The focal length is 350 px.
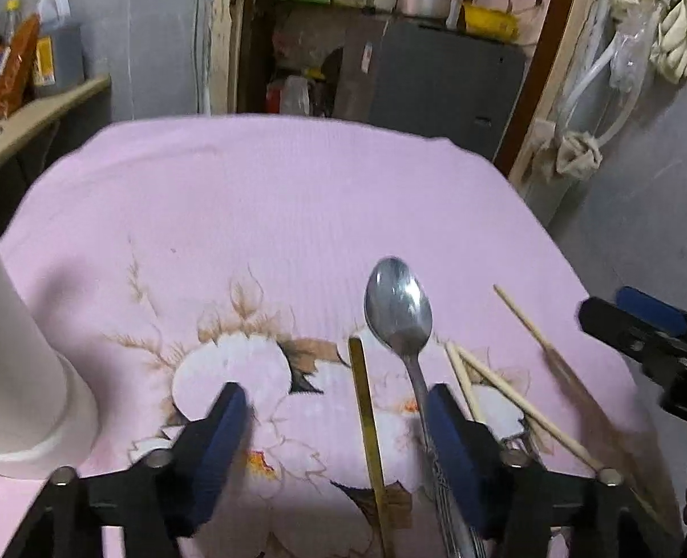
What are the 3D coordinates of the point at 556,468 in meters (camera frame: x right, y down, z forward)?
(0.106, 0.091, 0.131)

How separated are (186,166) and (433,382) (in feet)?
0.76

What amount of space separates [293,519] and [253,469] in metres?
0.02

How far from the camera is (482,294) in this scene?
0.700 feet

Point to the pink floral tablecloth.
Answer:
(257, 222)

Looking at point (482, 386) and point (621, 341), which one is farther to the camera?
point (482, 386)

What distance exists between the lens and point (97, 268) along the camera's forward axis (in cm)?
16.6

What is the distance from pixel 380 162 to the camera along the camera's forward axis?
309mm

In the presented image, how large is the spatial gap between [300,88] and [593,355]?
1546mm

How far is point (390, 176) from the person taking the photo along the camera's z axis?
0.29 meters

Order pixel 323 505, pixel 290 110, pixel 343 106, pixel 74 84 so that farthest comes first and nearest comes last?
1. pixel 290 110
2. pixel 343 106
3. pixel 74 84
4. pixel 323 505

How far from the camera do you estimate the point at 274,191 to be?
0.24m

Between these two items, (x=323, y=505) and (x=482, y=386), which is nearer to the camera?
(x=323, y=505)

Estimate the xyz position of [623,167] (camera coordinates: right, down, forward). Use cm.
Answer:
(60.4, -25.1, 55.1)

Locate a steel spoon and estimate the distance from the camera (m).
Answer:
[412,358], 0.168 m

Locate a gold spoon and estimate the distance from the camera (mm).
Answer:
(371, 449), 128 mm

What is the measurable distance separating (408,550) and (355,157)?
29.4 cm

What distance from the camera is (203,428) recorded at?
0.288ft

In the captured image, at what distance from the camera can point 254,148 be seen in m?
0.28

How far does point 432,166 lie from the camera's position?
0.33 metres
